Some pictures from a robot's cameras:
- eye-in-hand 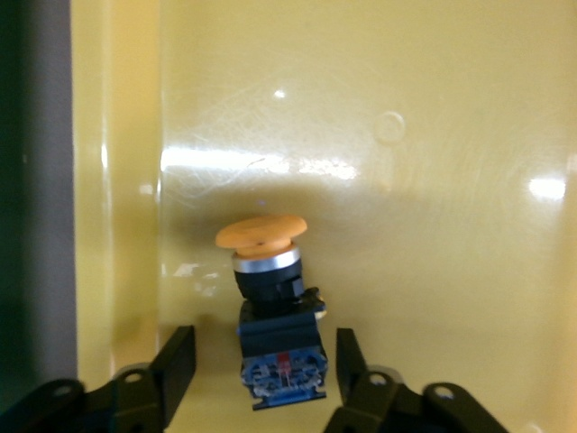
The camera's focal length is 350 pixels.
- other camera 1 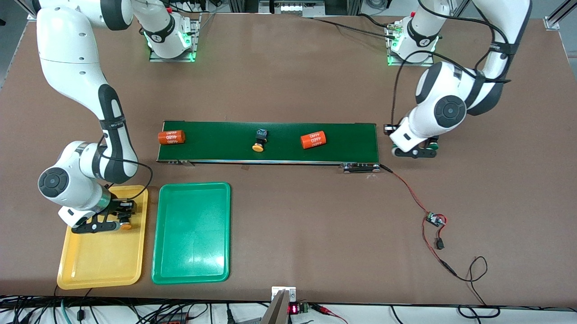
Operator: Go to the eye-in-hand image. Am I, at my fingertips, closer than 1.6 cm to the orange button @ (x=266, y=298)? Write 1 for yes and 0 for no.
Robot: 0
